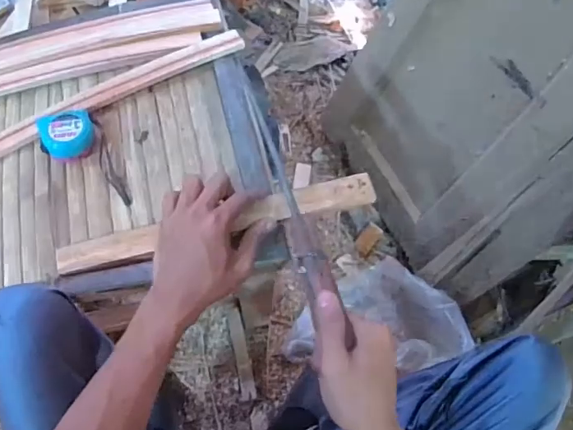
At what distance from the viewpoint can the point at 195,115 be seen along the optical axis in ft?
1.83

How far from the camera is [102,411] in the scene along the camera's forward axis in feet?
1.06

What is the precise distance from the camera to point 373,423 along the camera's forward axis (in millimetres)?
351

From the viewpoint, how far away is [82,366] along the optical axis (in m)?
0.38

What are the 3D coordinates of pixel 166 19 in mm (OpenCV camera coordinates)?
(-144, -250, 594)

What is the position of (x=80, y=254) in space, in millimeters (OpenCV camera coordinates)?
(-196, 36, 455)

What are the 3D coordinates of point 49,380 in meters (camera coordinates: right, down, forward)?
(-0.186, 0.130, 0.353)

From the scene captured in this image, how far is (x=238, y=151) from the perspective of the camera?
53.5 centimetres

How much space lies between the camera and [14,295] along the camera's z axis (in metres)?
0.37

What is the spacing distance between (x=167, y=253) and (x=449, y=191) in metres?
0.48

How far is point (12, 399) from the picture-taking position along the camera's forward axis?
1.137 ft

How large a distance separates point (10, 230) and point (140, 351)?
0.773ft

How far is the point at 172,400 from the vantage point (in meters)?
0.74

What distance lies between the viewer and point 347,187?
0.50 metres

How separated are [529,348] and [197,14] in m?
0.55
